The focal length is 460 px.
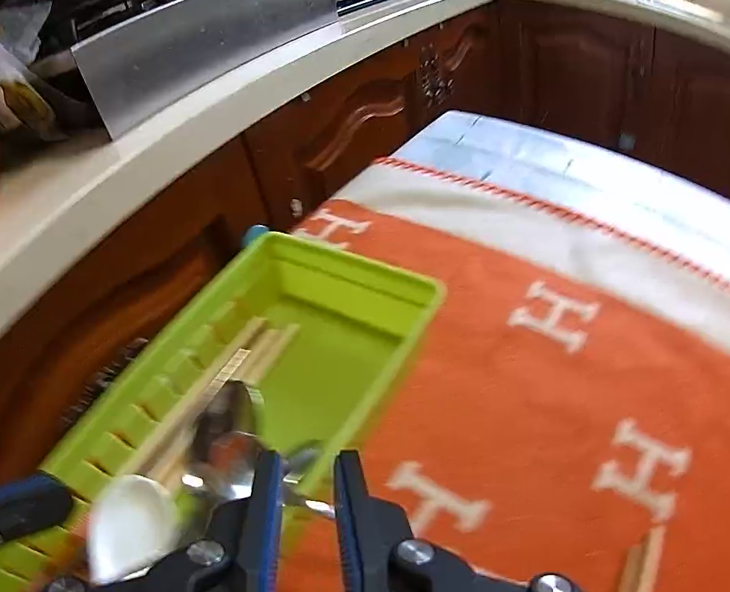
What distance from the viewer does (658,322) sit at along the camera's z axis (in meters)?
0.26

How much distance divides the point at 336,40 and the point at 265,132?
0.13 m

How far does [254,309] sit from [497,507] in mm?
183

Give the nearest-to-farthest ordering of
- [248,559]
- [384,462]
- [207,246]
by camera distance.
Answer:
[248,559]
[384,462]
[207,246]

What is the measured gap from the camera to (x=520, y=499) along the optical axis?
19.3 cm

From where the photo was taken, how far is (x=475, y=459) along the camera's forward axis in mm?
210

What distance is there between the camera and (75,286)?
0.29 m

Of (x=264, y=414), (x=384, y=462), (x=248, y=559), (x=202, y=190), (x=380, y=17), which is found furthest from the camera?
(x=380, y=17)

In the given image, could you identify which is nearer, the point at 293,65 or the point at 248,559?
the point at 248,559

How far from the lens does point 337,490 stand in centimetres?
10.6

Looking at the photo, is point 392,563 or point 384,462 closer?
point 392,563

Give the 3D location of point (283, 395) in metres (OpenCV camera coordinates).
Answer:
(-0.045, 0.055, 0.246)

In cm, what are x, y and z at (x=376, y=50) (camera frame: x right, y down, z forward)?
(2.2, -30.3, 50.4)

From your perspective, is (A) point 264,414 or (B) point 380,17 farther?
(B) point 380,17

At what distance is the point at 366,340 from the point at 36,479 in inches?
7.48

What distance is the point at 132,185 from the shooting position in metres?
0.29

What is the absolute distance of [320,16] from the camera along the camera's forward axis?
48.4cm

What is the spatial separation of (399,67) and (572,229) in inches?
15.78

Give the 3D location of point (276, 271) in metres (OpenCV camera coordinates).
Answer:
(-0.056, -0.016, 0.288)

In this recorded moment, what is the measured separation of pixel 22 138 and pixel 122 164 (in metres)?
0.19

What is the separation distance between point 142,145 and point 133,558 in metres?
0.28

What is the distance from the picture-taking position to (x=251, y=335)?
0.27m

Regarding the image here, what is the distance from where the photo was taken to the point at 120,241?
0.32m
